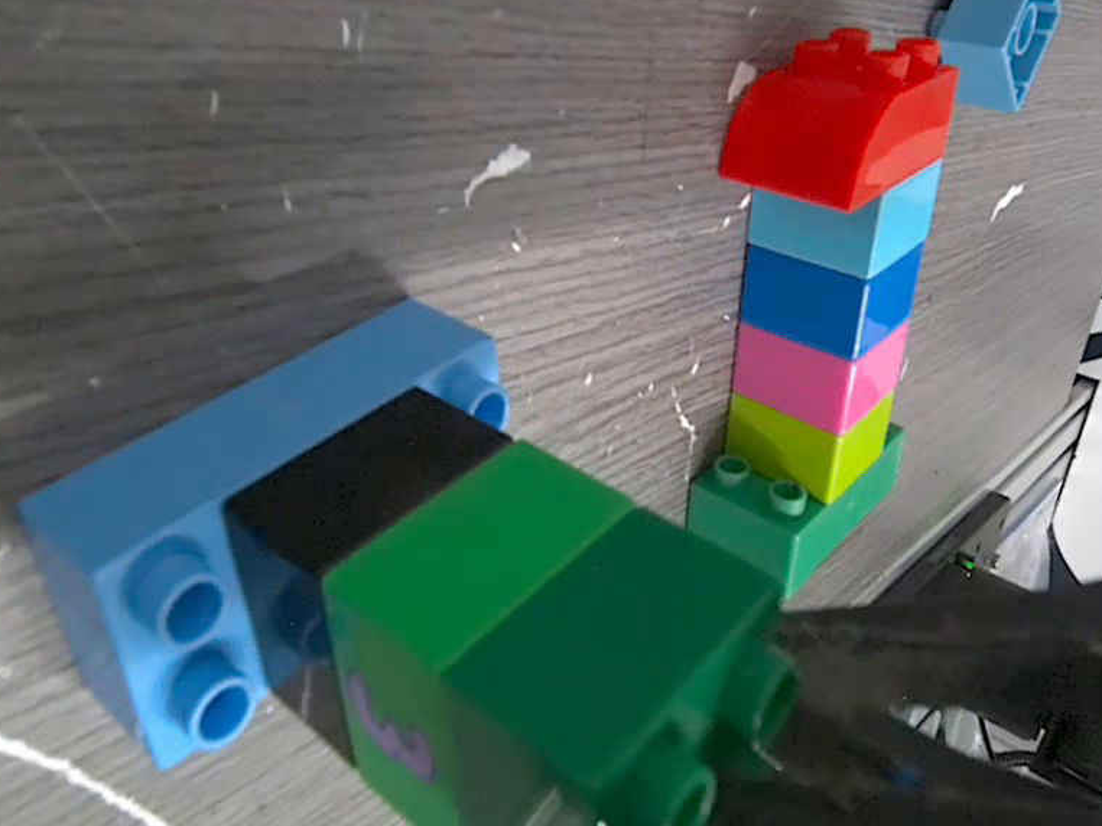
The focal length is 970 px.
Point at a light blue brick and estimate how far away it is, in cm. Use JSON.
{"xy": [868, 237], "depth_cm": 21.0}
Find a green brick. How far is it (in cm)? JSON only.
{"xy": [455, 568], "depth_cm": 10.2}
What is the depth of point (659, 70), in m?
0.184
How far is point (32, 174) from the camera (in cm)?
10.4
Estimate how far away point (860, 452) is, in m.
0.247
